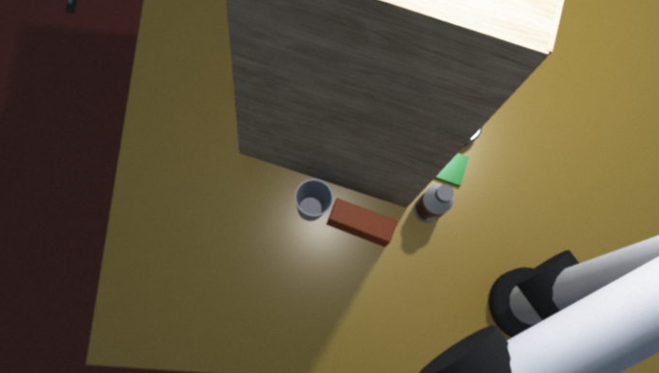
The distance between the camera and the cup near x=313, y=198 comes out to 45.8 inches.
In camera coordinates, the bottle near x=434, y=202 has a depth of 42.9 inches.
From the lens, the spot at pixel x=505, y=303 is about 43.9 inches away.
The distance of the block near x=362, y=222 from the cup near x=313, y=198 is about 4.4 inches.
Relative to the camera, the block near x=362, y=222 sits at a depth of 43.8 inches.
Between the spot at pixel x=542, y=52 and the spot at pixel x=351, y=264, the lens is nearest to the spot at pixel x=542, y=52.
The 3D distance between the spot at pixel x=311, y=195 and the bottle near x=434, y=202 comes to 9.0 inches.
